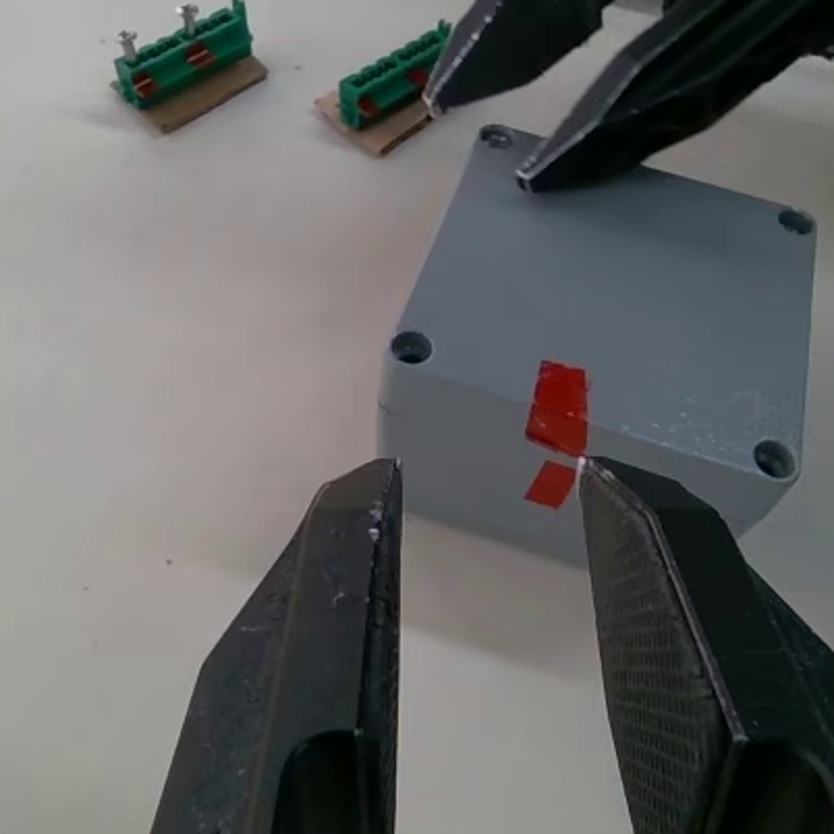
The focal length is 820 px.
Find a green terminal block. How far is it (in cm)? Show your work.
Position in the image: (378, 90)
Edges: (385, 56), (412, 101)
Span in pixels = sqrt((412 - 385)^2 + (101 - 56)^2) = 52 px
Real span ≈ 1.6 cm
Distance from the camera = focal length * real span / span in pixels = 820 * 1.6 / 52 = 25.2 cm
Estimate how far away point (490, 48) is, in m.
0.18
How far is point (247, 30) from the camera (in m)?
0.26
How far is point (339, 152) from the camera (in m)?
0.26
